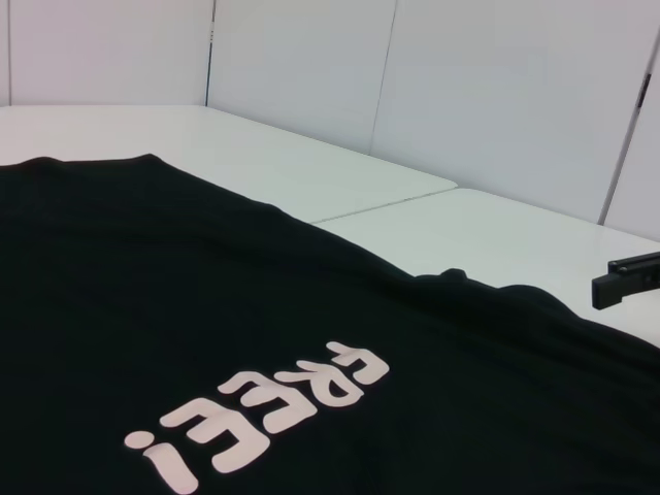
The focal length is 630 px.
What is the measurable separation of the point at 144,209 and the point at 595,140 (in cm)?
57.9

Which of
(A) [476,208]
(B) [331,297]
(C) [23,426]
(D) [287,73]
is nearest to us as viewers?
(C) [23,426]

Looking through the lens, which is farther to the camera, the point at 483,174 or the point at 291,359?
the point at 483,174

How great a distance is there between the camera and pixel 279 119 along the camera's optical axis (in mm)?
1128

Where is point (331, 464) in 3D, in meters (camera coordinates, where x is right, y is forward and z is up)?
(0.004, 0.304, -0.103)

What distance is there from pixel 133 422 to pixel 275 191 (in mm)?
462

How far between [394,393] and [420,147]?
0.662 meters

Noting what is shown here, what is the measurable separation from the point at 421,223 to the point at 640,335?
272 millimetres

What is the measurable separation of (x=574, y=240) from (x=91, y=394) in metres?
0.599

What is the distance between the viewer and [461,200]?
33.54 inches

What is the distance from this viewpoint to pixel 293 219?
0.627m

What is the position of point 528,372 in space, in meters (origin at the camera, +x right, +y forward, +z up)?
(0.136, 0.418, -0.080)

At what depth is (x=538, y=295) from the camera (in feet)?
1.706

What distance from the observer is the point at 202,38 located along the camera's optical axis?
3.781ft

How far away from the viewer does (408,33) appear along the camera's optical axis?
0.946 meters

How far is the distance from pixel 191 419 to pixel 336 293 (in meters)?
0.195

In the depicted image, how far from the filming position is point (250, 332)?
41.2 centimetres

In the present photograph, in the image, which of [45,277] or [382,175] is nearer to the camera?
[45,277]

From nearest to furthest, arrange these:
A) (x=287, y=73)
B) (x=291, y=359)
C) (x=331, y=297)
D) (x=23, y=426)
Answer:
(x=23, y=426) < (x=291, y=359) < (x=331, y=297) < (x=287, y=73)

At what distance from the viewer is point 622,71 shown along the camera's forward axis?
78.6cm

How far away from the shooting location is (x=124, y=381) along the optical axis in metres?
0.343

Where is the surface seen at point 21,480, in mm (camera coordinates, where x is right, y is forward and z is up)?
(-126, 264, -95)

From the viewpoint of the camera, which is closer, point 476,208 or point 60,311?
point 60,311
